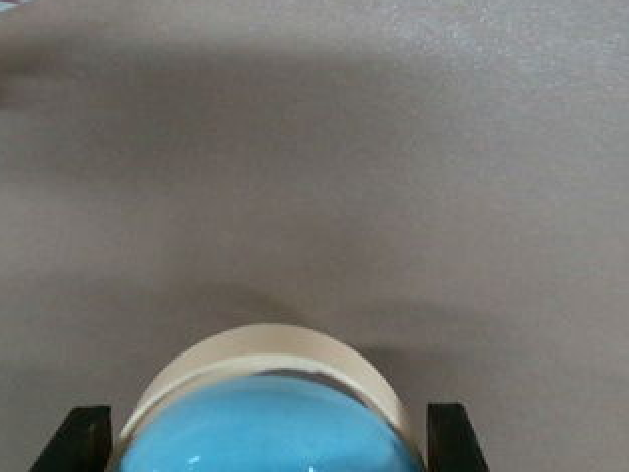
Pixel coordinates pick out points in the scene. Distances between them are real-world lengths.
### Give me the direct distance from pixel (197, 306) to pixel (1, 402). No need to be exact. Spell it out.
Five centimetres

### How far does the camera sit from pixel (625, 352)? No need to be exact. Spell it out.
Nineteen centimetres

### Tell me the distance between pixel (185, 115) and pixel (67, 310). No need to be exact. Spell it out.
Five centimetres

